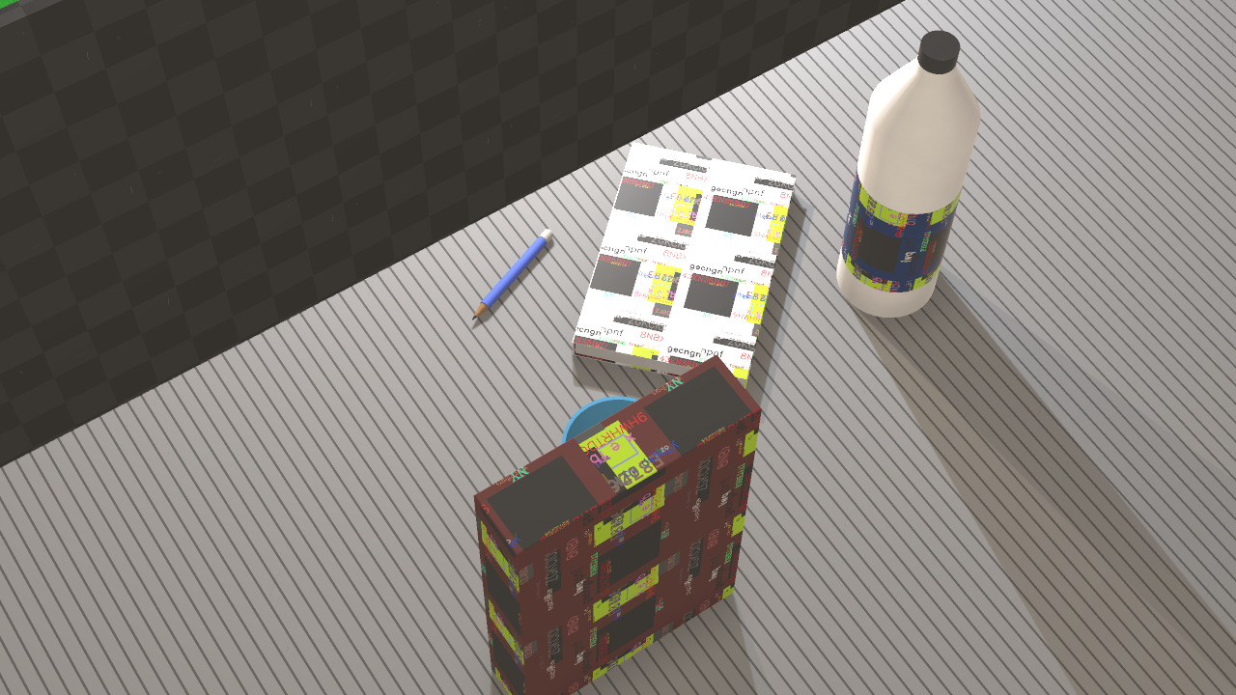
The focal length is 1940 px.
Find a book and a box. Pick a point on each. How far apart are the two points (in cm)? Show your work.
Book: pixel (685, 264), depth ≈ 170.9 cm
Box: pixel (617, 533), depth ≈ 132.7 cm
Difference across the image ≈ 20.9 cm
Depth difference = 170.9 − 132.7 = 38.2 cm
Straight-line distance = √(difference across the image² + depth difference²) = √(20.9² + 38.2²) = 43.5 cm
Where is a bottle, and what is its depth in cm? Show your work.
Location: (908, 181)
Edges: (857, 163), (963, 184)
Span in the image = √((963 − 857)² + (184 − 163)²) = 108 px
Actual span ≈ 8.6 cm
Depth = focal length × actual span / span in the image = 1940 × 8.6 / 108 = 154.5 cm
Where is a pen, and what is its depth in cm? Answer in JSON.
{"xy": [514, 272], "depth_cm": 171.6}
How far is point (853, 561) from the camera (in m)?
1.58
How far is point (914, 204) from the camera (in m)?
1.56
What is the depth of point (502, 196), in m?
2.33
